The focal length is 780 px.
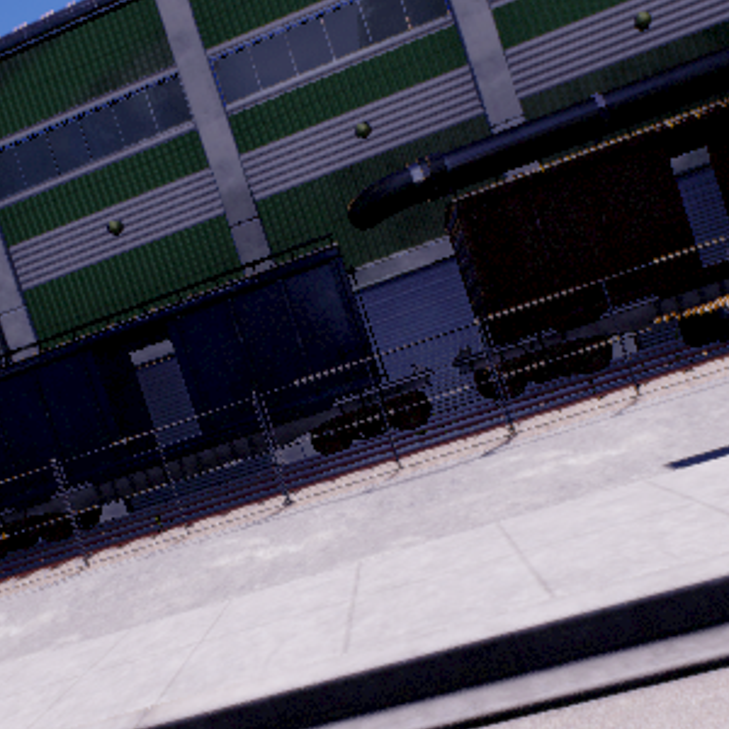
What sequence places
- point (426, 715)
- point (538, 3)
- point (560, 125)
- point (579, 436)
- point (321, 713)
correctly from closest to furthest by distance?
point (426, 715) → point (321, 713) → point (579, 436) → point (560, 125) → point (538, 3)

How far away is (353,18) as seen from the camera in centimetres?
2418

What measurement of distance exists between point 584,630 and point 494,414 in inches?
510

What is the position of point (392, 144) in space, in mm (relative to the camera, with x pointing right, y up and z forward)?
(630, 6327, 23929)

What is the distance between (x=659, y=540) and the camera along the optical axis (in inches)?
199

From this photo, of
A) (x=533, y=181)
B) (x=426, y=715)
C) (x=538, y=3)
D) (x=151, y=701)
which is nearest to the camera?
(x=426, y=715)

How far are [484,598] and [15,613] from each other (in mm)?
10126

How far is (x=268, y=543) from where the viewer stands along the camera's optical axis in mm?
11782

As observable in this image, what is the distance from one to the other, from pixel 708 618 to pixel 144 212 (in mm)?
22564

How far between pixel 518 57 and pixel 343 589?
21035 millimetres

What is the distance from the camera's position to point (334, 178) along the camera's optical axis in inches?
943

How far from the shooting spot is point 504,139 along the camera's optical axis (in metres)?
22.3

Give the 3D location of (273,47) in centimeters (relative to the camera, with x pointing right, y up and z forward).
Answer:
(-291, 937, 2422)

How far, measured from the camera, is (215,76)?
24173mm

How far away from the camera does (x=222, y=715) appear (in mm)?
4145

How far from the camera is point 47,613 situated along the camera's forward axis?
1166 centimetres

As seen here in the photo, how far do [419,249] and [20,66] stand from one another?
1375 centimetres

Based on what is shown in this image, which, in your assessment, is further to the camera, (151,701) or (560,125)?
(560,125)

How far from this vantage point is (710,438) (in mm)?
10308

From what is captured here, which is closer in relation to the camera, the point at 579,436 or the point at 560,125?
the point at 579,436

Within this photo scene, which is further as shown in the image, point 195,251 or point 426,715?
point 195,251

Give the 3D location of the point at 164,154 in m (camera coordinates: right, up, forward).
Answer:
(-6.30, 6.39, 24.09)

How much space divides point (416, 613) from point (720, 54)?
21.4 meters
